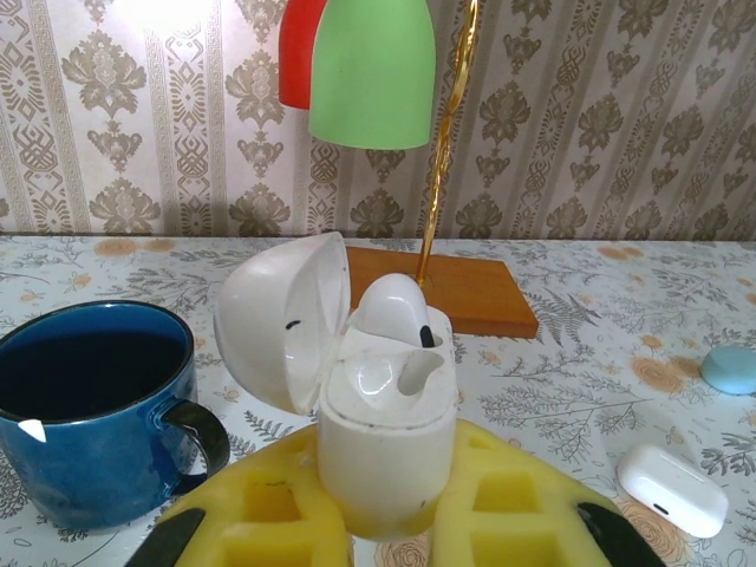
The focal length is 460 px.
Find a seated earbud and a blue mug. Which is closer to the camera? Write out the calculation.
Seated earbud: pixel (392, 312), depth ≈ 8.2 cm
Blue mug: pixel (103, 422), depth ≈ 19.0 cm
Depths: 8.2 < 19.0
Answer: seated earbud
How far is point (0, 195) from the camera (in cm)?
45.7
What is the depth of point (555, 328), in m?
0.45
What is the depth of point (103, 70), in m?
0.43
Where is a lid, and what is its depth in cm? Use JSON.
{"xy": [281, 312], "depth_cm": 6.3}
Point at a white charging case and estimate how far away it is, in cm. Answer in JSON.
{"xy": [655, 477], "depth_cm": 28.4}
